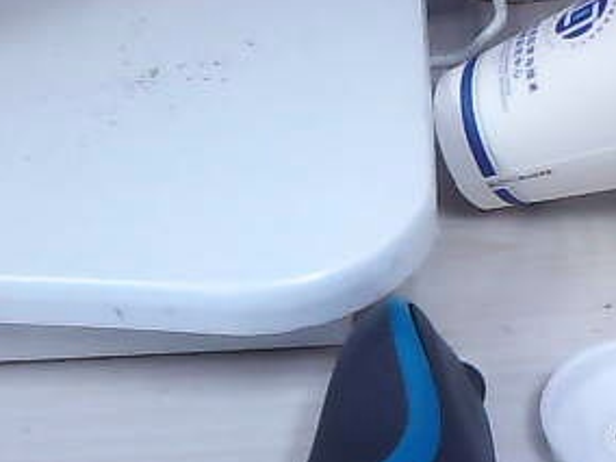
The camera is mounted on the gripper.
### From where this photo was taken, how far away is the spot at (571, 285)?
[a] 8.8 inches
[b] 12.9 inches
b

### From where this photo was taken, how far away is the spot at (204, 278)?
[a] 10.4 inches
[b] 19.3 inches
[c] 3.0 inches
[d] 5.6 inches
a

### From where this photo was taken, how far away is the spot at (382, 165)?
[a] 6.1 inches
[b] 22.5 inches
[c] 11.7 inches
c

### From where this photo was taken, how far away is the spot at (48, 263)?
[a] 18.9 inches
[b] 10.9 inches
b

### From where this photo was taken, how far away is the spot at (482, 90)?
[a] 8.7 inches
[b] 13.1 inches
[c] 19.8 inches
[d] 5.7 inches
b

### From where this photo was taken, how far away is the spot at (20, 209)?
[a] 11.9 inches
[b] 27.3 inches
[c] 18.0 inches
a

